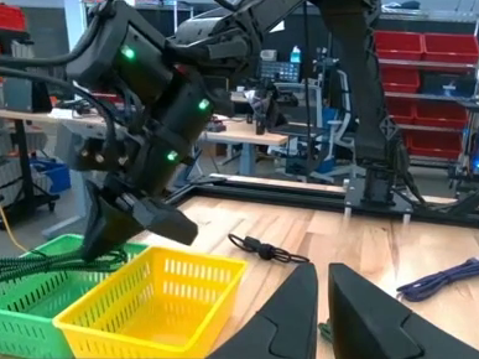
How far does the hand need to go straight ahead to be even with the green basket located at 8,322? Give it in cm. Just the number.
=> 18.1
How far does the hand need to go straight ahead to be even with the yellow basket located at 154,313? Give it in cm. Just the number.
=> 27.4
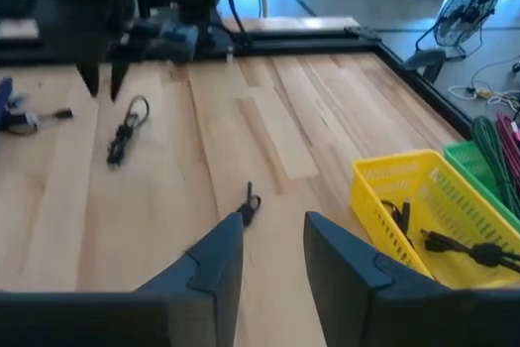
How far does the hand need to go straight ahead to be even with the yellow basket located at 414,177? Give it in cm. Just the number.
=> 25.5
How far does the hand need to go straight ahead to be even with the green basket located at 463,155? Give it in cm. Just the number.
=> 26.2
